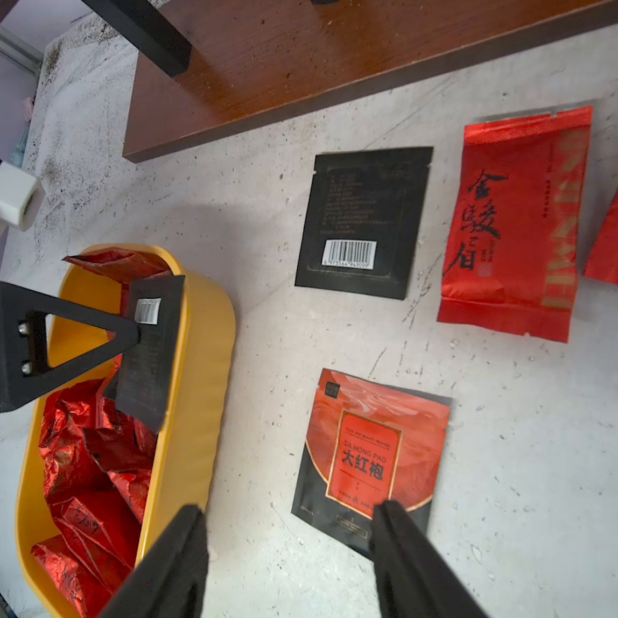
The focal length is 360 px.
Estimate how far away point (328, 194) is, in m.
0.250
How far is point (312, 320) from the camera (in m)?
0.246
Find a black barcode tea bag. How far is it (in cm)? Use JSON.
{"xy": [151, 345], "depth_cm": 23.4}
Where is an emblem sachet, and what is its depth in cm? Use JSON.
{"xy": [374, 453], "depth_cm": 20.5}
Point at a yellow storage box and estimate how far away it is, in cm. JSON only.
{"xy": [202, 391], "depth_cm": 24.0}
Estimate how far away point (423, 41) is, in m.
0.213
